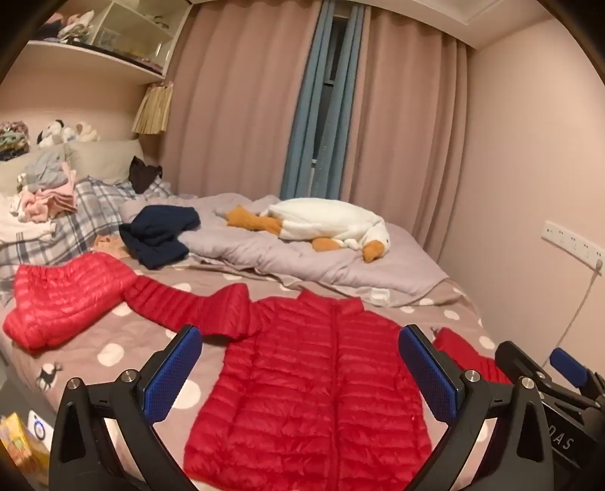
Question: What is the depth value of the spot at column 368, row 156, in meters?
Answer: 1.347 meters

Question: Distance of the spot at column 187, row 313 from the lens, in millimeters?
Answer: 500 millimeters

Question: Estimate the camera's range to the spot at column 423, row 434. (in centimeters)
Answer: 27.5 centimeters

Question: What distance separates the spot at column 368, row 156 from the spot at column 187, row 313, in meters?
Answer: 1.348 meters

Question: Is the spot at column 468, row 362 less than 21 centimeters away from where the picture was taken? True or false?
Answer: false

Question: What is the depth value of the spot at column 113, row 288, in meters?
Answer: 0.443 meters

